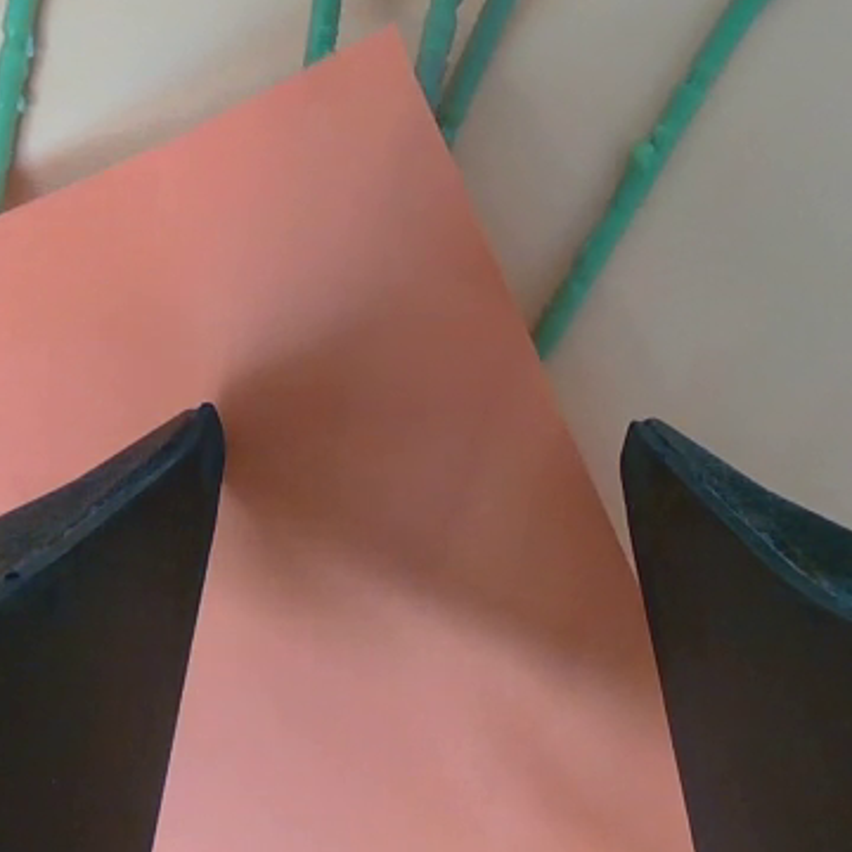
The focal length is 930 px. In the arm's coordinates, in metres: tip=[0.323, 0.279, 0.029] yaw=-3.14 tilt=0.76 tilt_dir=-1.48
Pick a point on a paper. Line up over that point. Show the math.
Paper: pixel (422, 706)
Where the gripper would land: (423, 428)
Gap right in the image: about 0.000 m
Gap up in the image: about -0.050 m
Image right, in the arm's axes = (cos(yaw), sin(yaw)) = (cos(-3.14), sin(-3.14)) = (-1.000, -0.002)
Image up, in the arm's axes = (-sin(yaw), cos(yaw)) = (0.002, -1.000)
Move = gap right * image right + gap up * image up = 0.000 * (-1.000, -0.002) + (-0.050) * (0.002, -1.000) = (0.000, 0.050) m
New position = tip + move = (0.323, 0.279) + (0.000, 0.050) = (0.323, 0.329) m
Length of the move = sqrt(0.000^2 + 0.050^2) = 0.050 m
Lined up before moving (within 0.02 m)? 0.050 >= 0.02, so no
